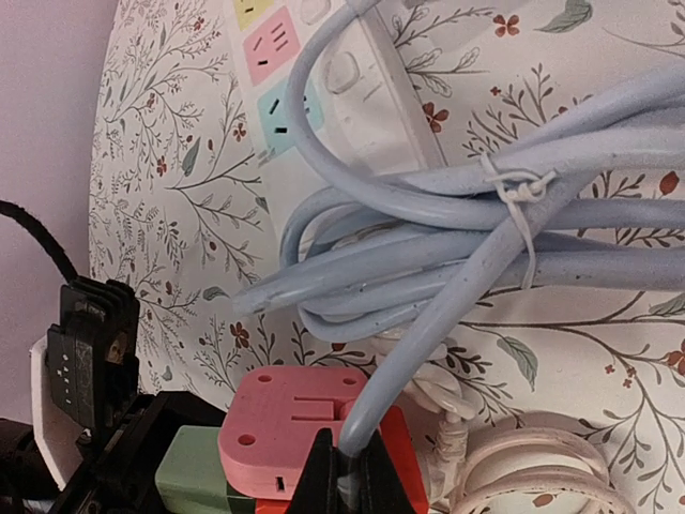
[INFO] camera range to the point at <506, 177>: 70 mm.
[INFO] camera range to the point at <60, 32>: 349 mm.
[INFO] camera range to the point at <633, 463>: 104 mm.
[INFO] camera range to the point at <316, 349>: 197 mm.
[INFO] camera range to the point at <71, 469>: 106 mm.
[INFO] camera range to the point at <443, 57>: 142 mm.
